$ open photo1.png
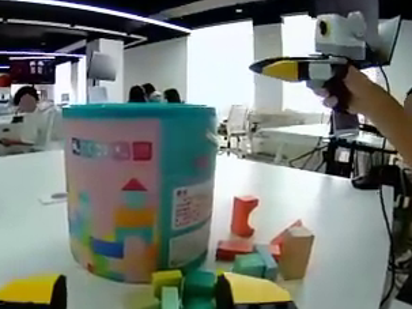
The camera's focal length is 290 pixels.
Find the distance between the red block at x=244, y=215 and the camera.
Maybe 45.0 cm.
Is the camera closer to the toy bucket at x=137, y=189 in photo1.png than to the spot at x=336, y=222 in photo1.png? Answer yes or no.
Yes
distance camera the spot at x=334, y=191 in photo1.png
Somewhere near 72.8 cm.
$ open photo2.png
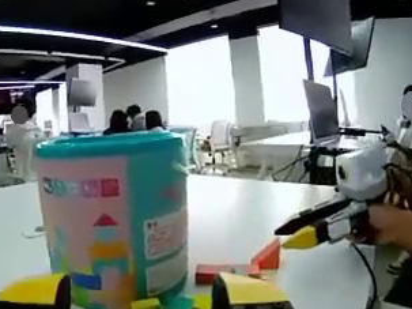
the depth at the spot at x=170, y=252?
Its depth is about 32.3 cm.
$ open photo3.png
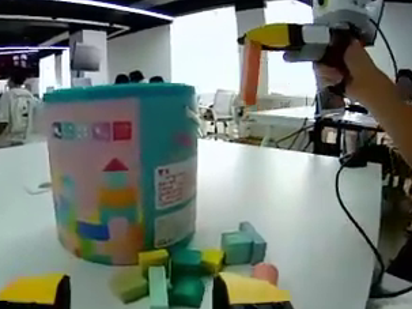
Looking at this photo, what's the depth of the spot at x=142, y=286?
The spot at x=142, y=286 sits about 25.5 cm away.
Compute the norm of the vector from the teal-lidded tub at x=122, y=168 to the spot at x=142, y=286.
My estimate is 12.2 cm.
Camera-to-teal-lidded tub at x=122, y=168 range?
About 28.2 cm.
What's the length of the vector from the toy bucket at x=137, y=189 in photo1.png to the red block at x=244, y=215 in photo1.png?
Best guess: 22.0 cm.
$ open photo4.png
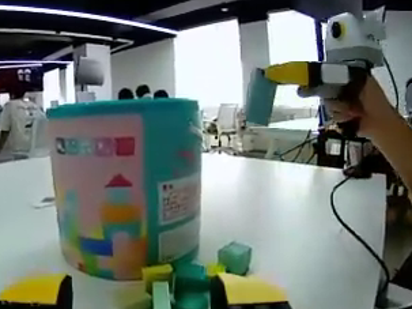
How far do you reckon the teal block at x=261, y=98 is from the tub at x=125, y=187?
16.9 cm or so.
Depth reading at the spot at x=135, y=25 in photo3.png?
Somewhere near 598.9 cm.
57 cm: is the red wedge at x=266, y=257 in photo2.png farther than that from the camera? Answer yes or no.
No
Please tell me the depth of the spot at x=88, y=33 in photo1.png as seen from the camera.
Close to 564.7 cm.
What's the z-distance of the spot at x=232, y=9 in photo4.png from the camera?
About 508.4 cm from the camera.
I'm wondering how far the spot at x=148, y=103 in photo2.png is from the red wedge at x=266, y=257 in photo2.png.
Roughly 608.7 cm.
